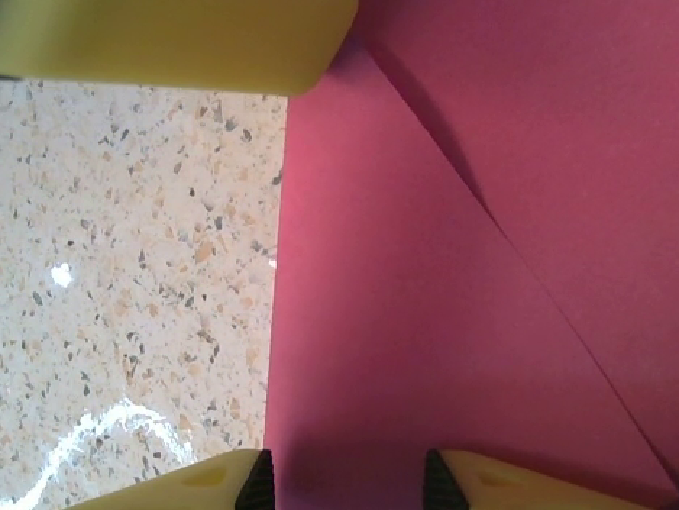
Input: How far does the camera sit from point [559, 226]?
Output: Roughly 0.083 meters from the viewpoint.
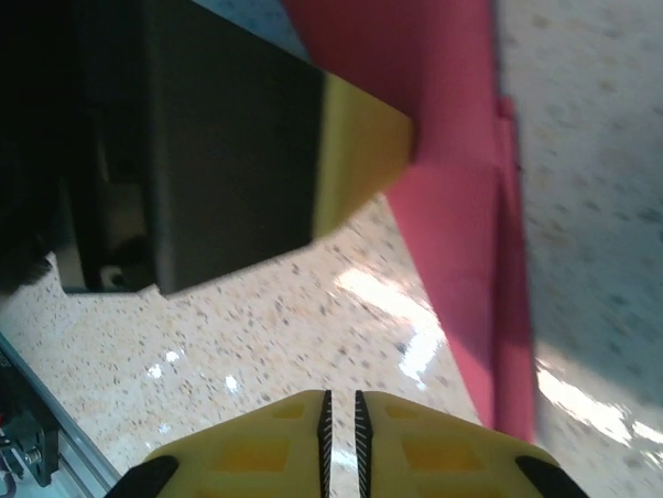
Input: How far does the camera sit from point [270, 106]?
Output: Roughly 0.080 meters from the viewpoint.
